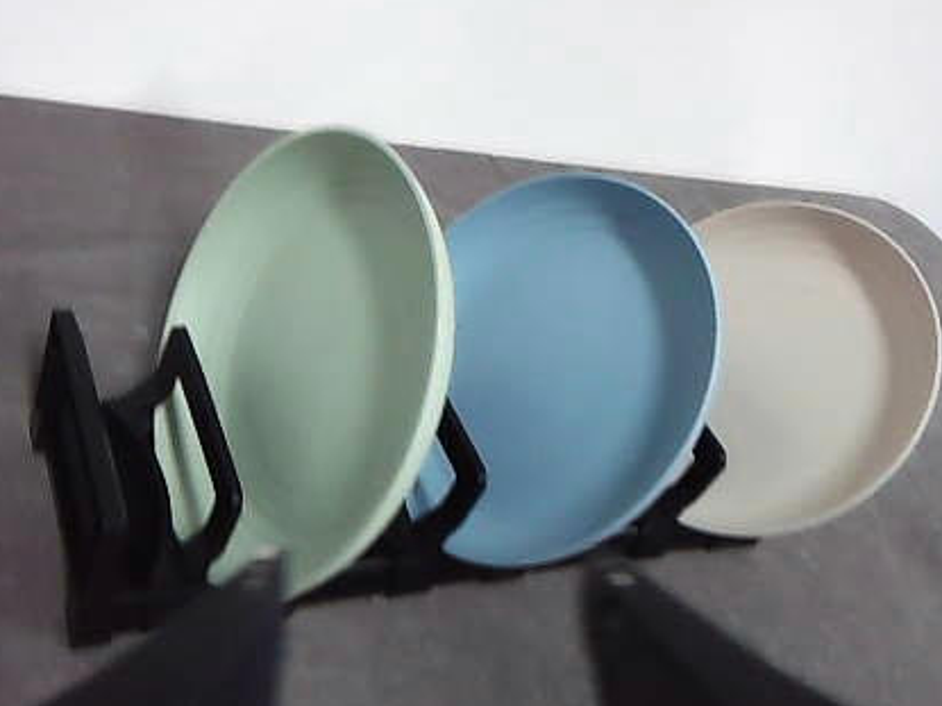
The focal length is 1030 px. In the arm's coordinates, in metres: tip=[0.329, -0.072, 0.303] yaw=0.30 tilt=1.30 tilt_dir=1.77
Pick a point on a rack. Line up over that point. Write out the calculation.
Rack: pixel (114, 486)
Going straight down, the gripper lands: below the picture
Offset right in the picture ≈ -0.061 m
Offset up in the picture ≈ 0.201 m
Picture right, in the arm's axes = (cos(yaw), sin(yaw)) = (cos(0.30), sin(0.30)) = (0.955, 0.296)
Picture up, in the arm's axes = (-sin(yaw), cos(yaw)) = (-0.296, 0.955)
Move = offset right × picture right + offset up × picture up = -0.061 × (0.955, 0.296) + 0.201 × (-0.296, 0.955) = (-0.118, 0.174) m
New position = tip + move = (0.329, -0.072) + (-0.118, 0.174) = (0.211, 0.102) m
Length of the move = √((-0.118)² + 0.174²) = 0.210 m
Lined up already (within 0.02 m)? 0.210 ≥ 0.02, so no
